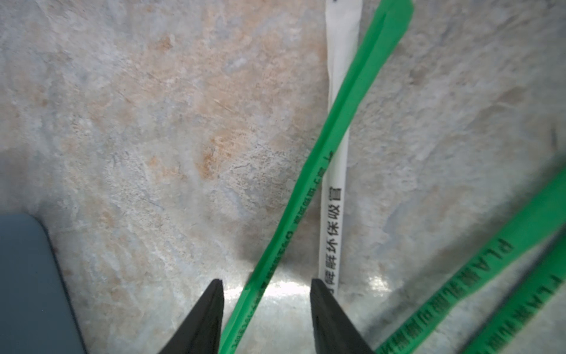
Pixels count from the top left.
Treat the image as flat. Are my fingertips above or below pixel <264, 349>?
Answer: Above.
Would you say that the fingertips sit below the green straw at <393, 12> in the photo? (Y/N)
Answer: Y.
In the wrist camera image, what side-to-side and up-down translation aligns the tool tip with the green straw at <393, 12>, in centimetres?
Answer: 4.5 to the right; 10.6 up
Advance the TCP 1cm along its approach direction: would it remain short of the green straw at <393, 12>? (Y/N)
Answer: Y.
